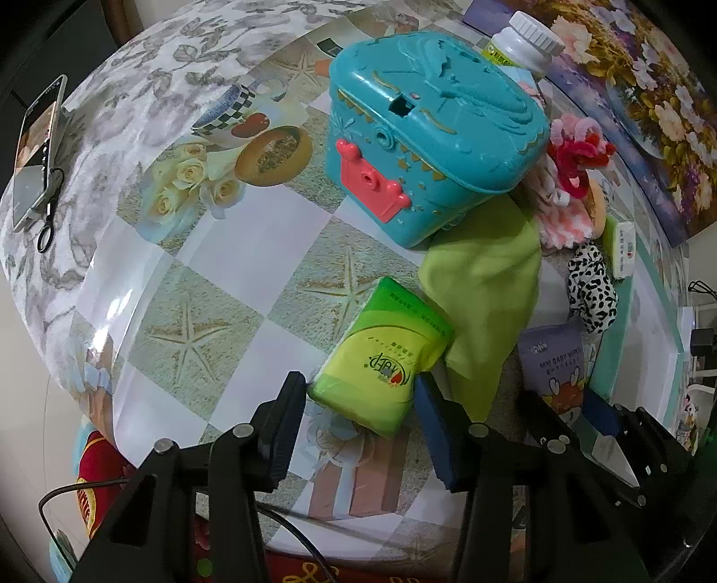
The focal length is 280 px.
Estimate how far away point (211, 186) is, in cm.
13.2
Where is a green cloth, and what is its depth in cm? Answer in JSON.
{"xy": [479, 270], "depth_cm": 14.8}
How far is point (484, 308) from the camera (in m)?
0.154
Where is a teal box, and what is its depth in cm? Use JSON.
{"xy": [431, 132], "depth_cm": 6.7}
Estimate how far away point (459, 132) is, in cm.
6.7
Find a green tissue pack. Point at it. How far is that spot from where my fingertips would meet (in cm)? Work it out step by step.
Where the fingertips would meet: at (356, 379), depth ≈ 13.1 cm
Green tissue pack: at (397, 339), depth ≈ 11.9 cm
Ahead = object depth − fingertip depth = 11.9 − 13.1 = -1.2 cm
Right of the fingertips ≈ 1.8 cm
Down from the fingertips ≈ -2.1 cm
Total distance = √(ahead² + right² + down²) = √((-1.2)² + 1.8² + (-2.1)²) = 3.0 cm
